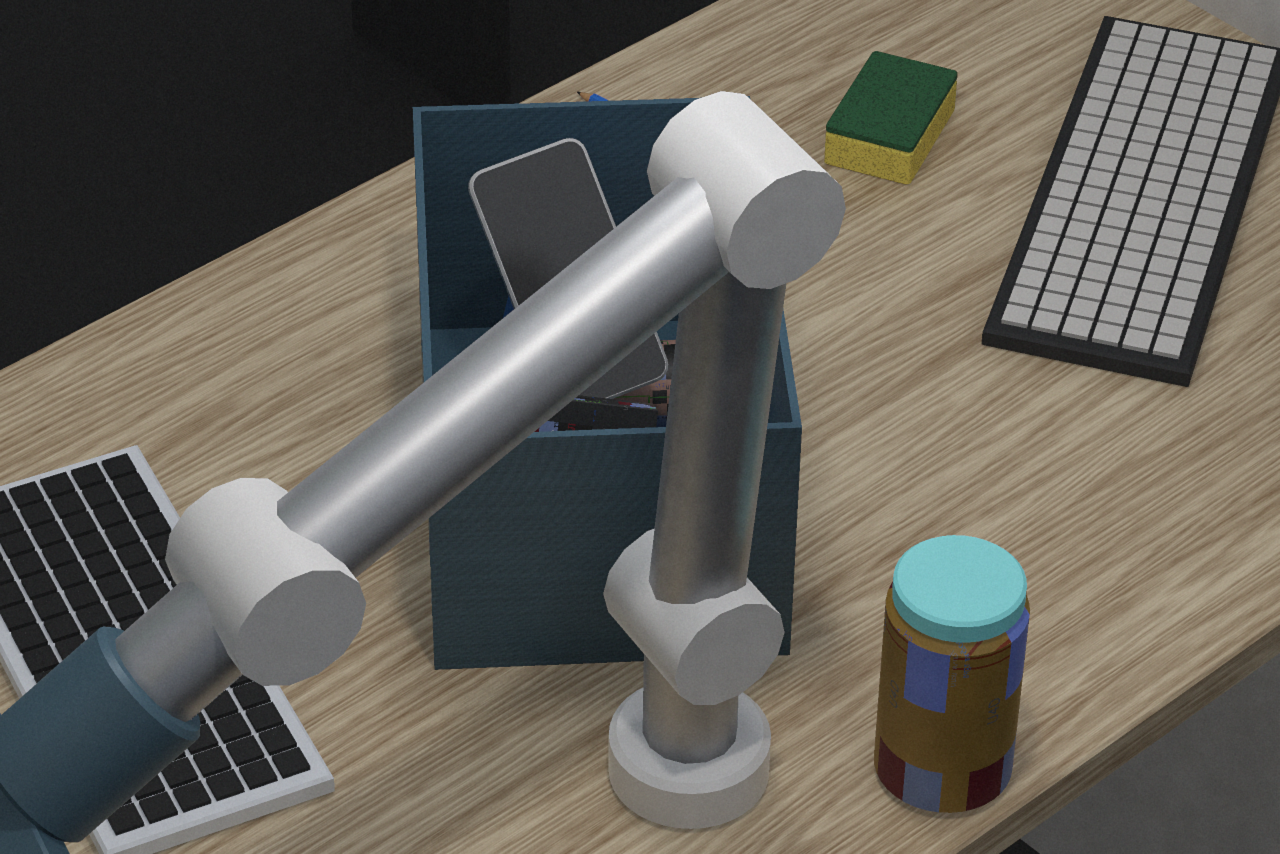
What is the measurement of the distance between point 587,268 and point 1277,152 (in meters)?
0.851

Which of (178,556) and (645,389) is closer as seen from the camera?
(178,556)

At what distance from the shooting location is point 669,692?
194.1 cm

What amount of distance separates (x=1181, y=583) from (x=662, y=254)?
0.532 metres

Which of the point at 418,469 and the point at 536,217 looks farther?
the point at 536,217

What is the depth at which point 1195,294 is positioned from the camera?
2305mm

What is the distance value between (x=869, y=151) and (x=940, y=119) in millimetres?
66

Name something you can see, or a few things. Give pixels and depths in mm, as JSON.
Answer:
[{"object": "keyboard", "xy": [1139, 203], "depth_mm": 2375}]

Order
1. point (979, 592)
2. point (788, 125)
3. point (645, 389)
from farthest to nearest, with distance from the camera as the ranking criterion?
1. point (788, 125)
2. point (645, 389)
3. point (979, 592)

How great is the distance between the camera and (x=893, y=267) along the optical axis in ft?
7.708

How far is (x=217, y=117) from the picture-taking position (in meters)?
3.986

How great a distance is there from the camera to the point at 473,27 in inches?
154.22

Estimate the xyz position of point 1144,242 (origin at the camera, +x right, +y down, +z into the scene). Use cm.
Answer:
(31.9, -11.7, 234.4)

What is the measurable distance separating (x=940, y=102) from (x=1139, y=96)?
0.139 metres

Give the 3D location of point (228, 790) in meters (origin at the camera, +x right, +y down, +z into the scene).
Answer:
(-0.220, 0.194, 1.978)

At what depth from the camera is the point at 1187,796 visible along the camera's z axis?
117.89 inches

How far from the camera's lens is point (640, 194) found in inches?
87.99

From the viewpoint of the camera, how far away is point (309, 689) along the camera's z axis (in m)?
2.059
